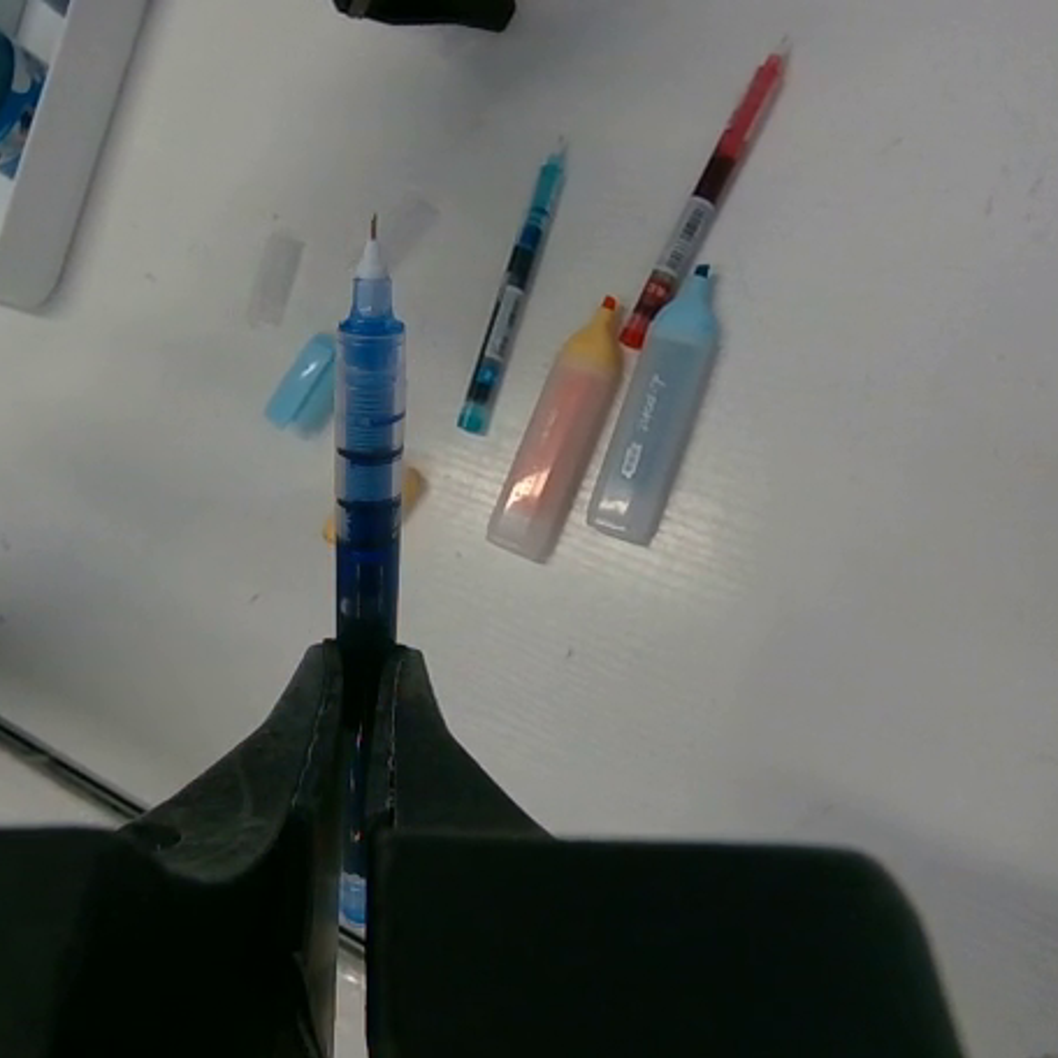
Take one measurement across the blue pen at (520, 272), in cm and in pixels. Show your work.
Real size ≈ 12.0 cm
Opposite edges: (470, 432), (560, 147)
Size in pixels = √((560 - 470)² + (432 - 147)²) = 299 px
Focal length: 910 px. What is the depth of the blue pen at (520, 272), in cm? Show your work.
Distance = focal length · real size / size in pixels = 910 · 12.0 / 299 = 36.5 cm
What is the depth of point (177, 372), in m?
0.441
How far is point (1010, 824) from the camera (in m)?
0.275
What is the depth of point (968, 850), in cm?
27.9
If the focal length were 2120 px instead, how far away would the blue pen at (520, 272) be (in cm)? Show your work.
Distance = focal length · real size / size in pixels = 2120 · 12.0 / 299 = 85.1 cm
